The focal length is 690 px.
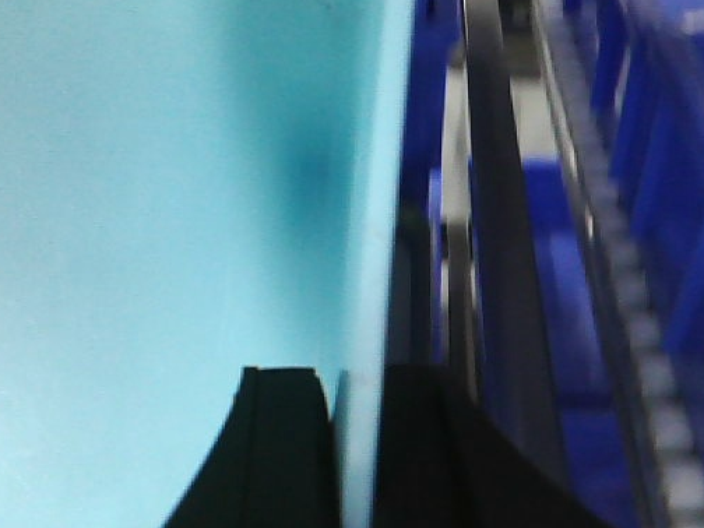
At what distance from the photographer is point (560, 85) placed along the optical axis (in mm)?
708

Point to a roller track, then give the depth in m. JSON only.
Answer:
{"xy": [620, 264], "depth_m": 0.531}

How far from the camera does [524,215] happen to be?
1.659 ft

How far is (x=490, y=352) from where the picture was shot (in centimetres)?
43.0

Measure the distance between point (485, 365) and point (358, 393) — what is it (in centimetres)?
35.2

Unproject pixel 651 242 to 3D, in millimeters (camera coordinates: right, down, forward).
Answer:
(217, -16, 509)

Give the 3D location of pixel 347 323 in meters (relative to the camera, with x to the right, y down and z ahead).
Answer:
(-0.001, 0.009, 0.105)

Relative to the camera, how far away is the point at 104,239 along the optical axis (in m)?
0.195

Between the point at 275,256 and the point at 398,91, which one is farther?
the point at 275,256

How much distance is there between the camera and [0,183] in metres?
0.200

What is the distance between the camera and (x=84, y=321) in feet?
0.616

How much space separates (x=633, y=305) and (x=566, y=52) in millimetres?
349

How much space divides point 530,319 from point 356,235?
34.6 cm

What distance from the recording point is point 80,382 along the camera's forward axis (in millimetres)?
183

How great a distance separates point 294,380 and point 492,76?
0.571 m

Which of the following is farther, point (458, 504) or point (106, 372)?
point (106, 372)

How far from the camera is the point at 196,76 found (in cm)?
21.8

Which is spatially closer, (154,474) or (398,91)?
(398,91)
